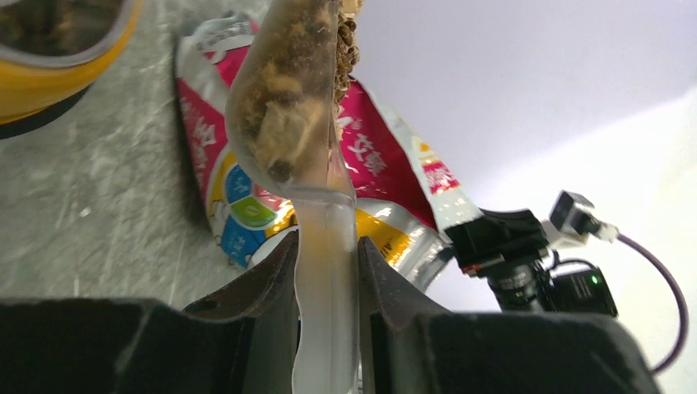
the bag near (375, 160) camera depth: 343 millimetres.
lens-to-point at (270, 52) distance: 127 millimetres.
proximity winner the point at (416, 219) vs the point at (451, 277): The point at (416, 219).
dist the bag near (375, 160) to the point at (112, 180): 219 millimetres.
